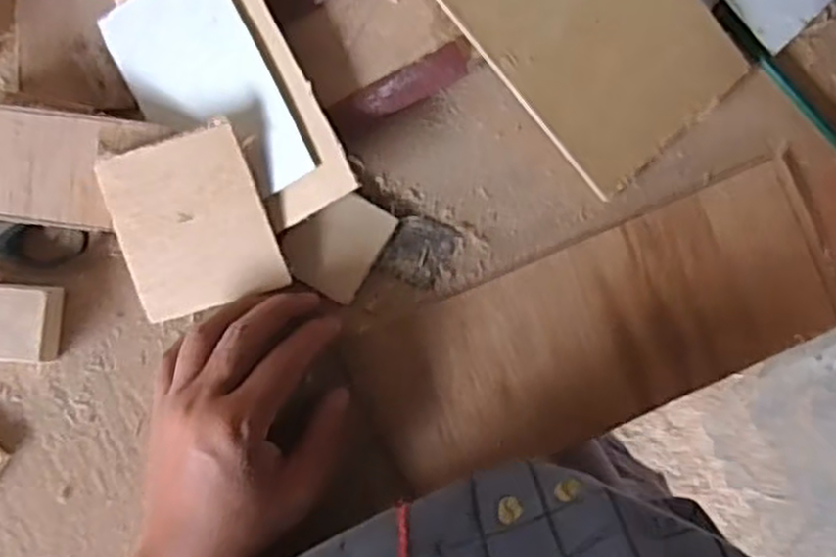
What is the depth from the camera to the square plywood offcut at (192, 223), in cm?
40.7
